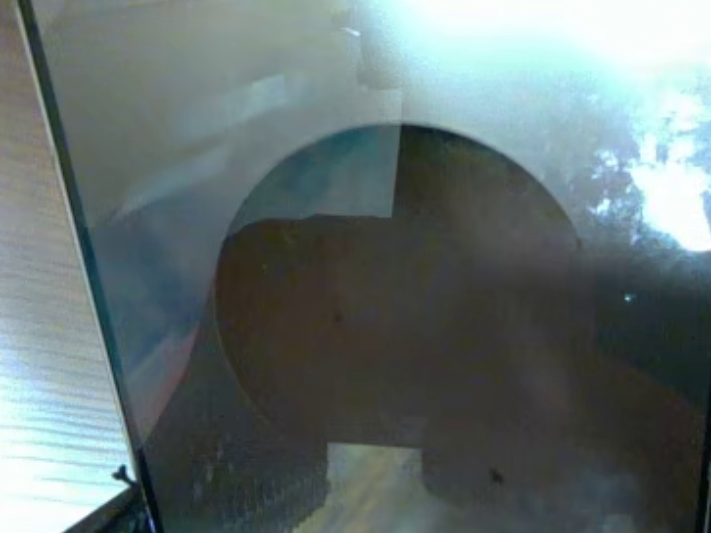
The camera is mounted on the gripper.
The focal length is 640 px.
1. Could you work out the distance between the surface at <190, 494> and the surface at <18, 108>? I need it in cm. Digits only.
15.1
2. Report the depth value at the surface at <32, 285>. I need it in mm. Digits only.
198
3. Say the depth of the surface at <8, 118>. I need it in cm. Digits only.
19.4
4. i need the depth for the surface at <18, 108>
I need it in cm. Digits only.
19.5
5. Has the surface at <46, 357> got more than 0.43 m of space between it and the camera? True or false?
False.
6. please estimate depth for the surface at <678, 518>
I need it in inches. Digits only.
3.0
